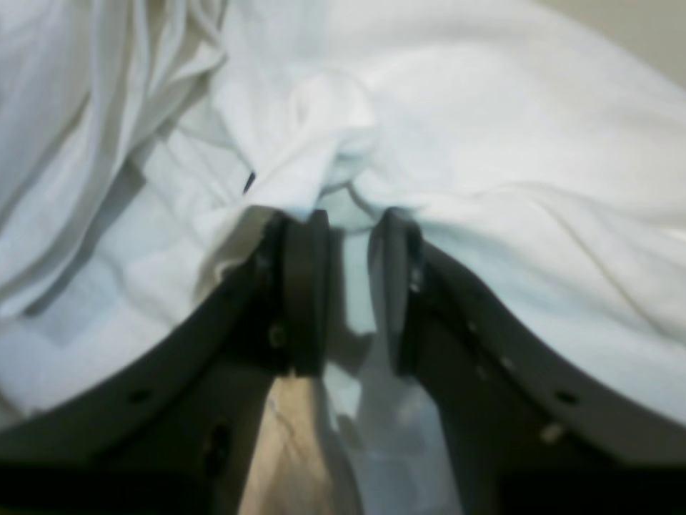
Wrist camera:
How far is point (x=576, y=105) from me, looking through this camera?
118 millimeters.
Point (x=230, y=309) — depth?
80 millimeters.
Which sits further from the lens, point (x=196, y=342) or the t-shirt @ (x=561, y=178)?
The t-shirt @ (x=561, y=178).
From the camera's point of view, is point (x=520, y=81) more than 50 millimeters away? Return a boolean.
True
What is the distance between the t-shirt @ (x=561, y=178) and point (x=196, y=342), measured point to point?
113 millimeters.
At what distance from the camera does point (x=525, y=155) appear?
121 millimeters.
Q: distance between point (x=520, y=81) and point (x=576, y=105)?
19 millimeters.
